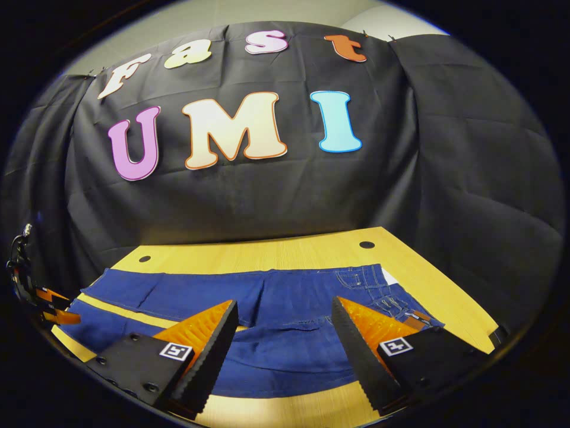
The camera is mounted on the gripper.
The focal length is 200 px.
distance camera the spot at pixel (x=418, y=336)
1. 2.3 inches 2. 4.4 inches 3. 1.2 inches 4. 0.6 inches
1.

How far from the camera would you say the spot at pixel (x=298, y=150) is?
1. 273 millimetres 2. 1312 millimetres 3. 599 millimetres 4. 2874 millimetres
3.

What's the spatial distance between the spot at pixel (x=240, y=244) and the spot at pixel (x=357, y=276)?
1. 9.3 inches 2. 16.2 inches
2.

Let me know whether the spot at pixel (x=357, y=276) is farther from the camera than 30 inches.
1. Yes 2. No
2.

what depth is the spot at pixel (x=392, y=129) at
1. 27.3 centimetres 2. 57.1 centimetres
2.

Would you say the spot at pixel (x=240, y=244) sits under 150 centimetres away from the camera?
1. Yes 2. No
1.

